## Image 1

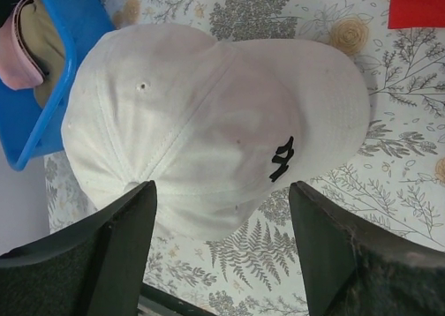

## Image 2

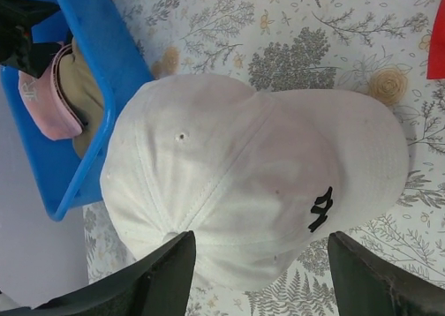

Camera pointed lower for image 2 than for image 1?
No
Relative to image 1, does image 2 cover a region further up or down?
Up
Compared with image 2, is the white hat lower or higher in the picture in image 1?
Higher
